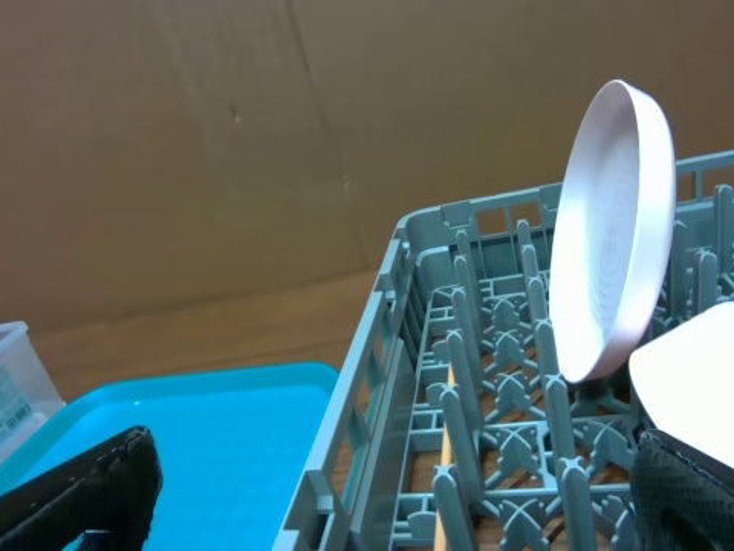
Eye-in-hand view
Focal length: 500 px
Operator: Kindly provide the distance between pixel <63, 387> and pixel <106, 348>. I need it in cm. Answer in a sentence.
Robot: The vector from pixel <63, 387> to pixel <106, 348> has a length of 7.6 cm.
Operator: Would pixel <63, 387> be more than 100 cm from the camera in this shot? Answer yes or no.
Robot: no
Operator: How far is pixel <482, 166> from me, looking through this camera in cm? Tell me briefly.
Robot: The camera depth at pixel <482, 166> is 56.0 cm.
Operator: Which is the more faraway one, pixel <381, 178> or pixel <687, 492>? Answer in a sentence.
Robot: In this photo, of pixel <381, 178> and pixel <687, 492>, the more distant one is pixel <381, 178>.
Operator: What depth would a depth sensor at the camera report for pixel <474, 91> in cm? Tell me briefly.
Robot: The range from the camera to pixel <474, 91> is 52.7 cm.
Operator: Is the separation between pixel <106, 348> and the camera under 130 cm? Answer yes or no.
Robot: yes
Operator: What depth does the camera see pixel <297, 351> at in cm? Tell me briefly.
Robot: The camera is separated from pixel <297, 351> by 51.3 cm.
